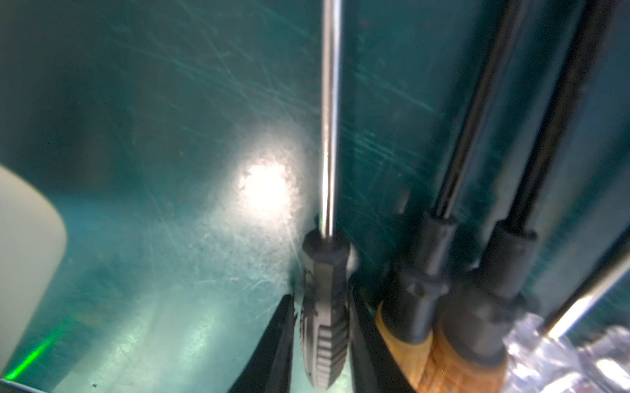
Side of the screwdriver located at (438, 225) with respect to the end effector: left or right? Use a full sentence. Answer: Horizontally, the screwdriver located at (438, 225) is offset from the gripper to the right.
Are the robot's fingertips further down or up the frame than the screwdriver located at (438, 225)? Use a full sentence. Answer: In the frame, the robot's fingertips appear further down.
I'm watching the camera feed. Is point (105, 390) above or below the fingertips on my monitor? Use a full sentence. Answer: In the picture, point (105, 390) is below the fingertips.
